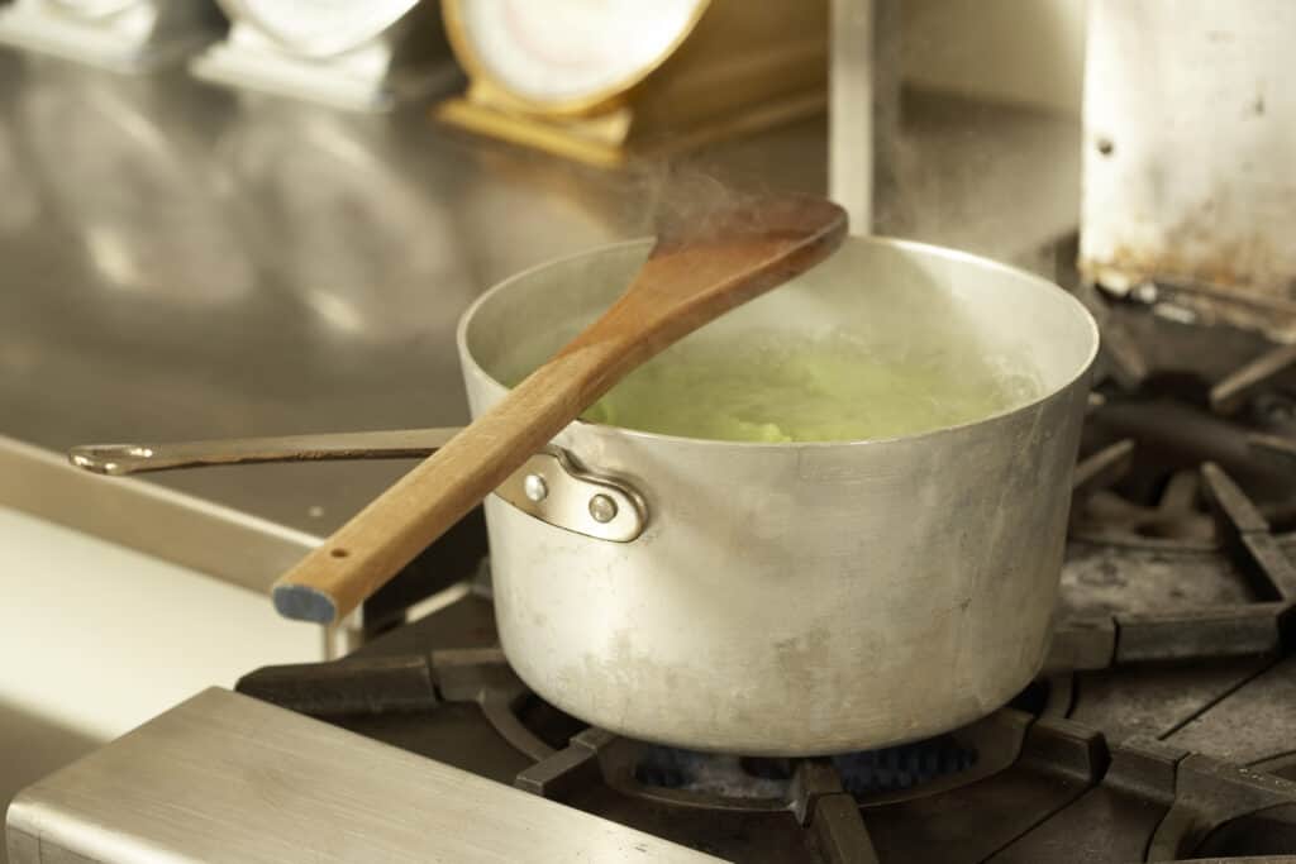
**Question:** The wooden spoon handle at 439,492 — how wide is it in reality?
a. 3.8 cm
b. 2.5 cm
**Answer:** b.

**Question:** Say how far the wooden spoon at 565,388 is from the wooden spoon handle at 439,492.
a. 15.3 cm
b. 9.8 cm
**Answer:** b.

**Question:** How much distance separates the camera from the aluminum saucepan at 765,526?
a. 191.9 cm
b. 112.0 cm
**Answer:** b.

